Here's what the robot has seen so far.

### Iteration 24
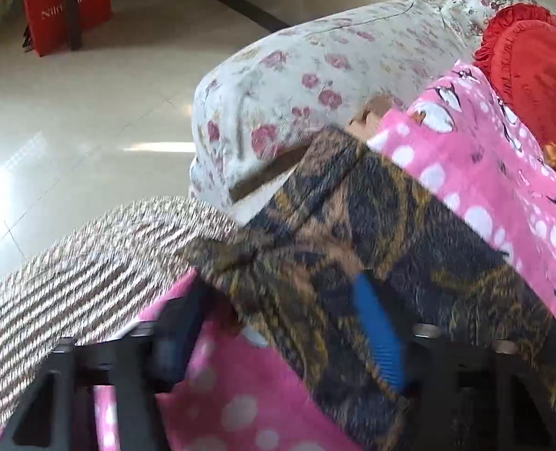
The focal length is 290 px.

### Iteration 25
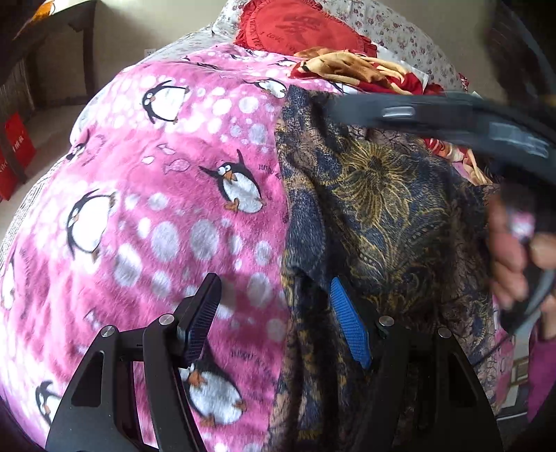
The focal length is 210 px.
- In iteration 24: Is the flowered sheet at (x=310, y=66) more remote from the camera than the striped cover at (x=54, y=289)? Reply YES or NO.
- YES

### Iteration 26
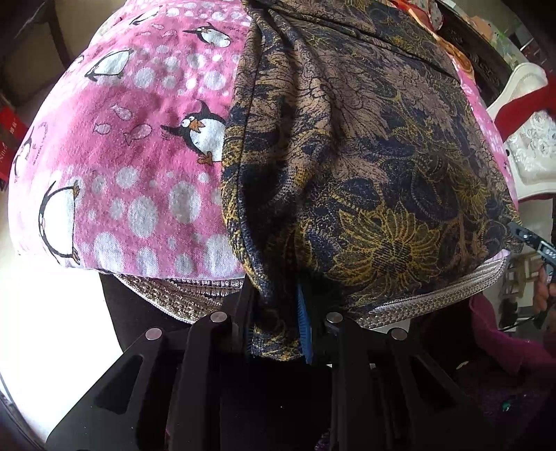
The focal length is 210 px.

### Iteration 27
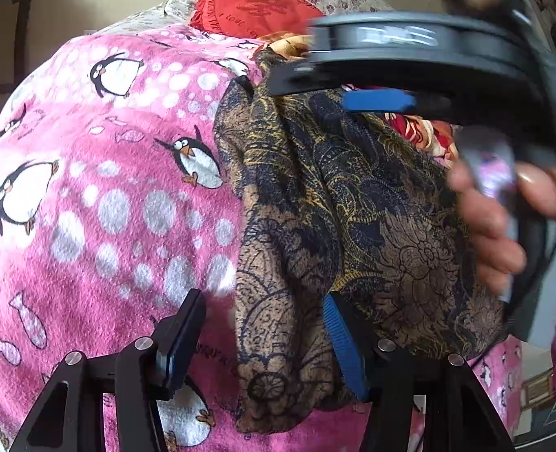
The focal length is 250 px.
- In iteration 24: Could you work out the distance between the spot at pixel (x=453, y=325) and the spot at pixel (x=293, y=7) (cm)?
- Approximately 131 centimetres.
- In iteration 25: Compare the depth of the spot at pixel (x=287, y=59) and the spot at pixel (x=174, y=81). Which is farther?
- It's the spot at pixel (x=287, y=59).
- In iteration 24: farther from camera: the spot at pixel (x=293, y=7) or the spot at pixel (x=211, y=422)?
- That would be the spot at pixel (x=293, y=7).
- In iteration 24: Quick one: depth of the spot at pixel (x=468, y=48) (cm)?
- I'd estimate 42 centimetres.
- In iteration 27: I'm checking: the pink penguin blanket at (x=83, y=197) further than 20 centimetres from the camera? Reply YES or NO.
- NO
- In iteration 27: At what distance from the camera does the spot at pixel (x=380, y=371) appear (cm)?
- Roughly 6 centimetres from the viewpoint.
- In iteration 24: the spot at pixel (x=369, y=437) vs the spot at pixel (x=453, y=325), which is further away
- The spot at pixel (x=453, y=325) is further away.
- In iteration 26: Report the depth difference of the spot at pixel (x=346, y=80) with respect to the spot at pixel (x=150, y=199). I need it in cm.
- 6 centimetres, approximately.
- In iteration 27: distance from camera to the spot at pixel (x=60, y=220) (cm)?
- It's 8 centimetres away.
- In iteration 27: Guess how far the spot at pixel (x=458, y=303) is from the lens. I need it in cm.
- Somewhere near 22 centimetres.
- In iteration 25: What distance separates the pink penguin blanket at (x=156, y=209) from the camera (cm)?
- I'd say 11 centimetres.
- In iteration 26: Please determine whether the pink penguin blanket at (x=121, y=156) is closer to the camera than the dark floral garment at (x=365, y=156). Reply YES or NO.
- YES
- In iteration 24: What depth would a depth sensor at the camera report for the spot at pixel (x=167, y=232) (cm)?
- Looks like 13 centimetres.
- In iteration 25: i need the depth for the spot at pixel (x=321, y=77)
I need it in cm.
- That's 22 centimetres.
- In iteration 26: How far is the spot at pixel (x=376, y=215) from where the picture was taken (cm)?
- Depth: 13 centimetres.
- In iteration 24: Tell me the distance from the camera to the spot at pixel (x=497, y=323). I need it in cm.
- I'd say 10 centimetres.
